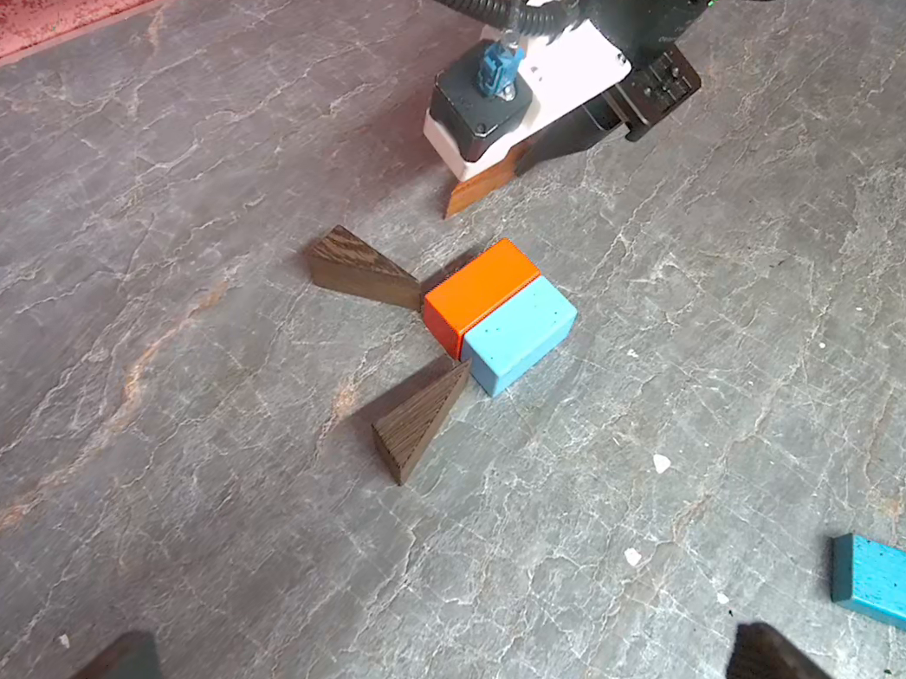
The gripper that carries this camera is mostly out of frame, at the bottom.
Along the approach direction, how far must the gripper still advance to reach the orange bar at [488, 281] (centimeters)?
Estimated 23.0 centimeters.
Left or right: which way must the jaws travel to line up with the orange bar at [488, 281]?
Should be right.
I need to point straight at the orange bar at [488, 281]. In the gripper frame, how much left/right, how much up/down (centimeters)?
It's 2.3 centimeters to the right and 3.4 centimeters down.
